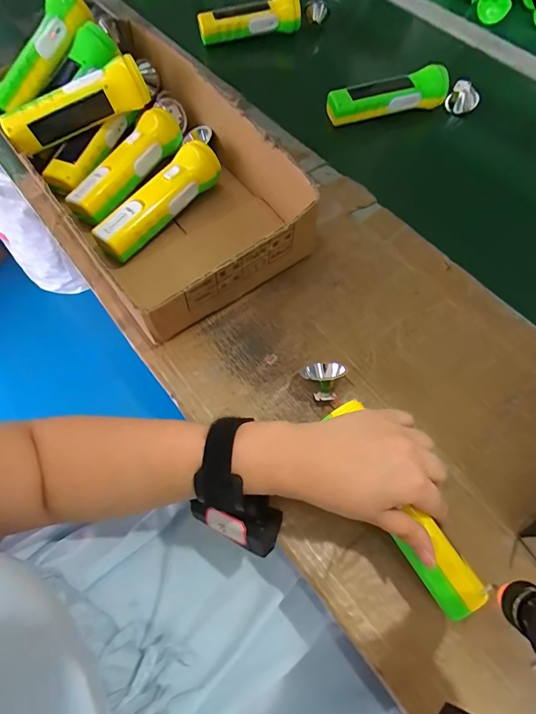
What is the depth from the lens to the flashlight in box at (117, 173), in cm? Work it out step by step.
Edges: (174, 117), (75, 215)
Actual size across the line of sight ≈ 16.6 cm
Size in the image = sqrt((174 - 75)^2 + (215 - 117)^2) = 139 px
Focal length ≈ 400 px
Depth = focal length * actual size / size in the image = 400 * 16.6 / 139 = 47.8 cm
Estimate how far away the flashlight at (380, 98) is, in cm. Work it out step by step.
Edges: (327, 115), (449, 81)
Actual size across the line of sight ≈ 17.9 cm
Size in the image = sqrt((449 - 327)^2 + (115 - 81)^2) = 127 px
Depth = focal length * actual size / size in the image = 400 * 17.9 / 127 = 56.4 cm
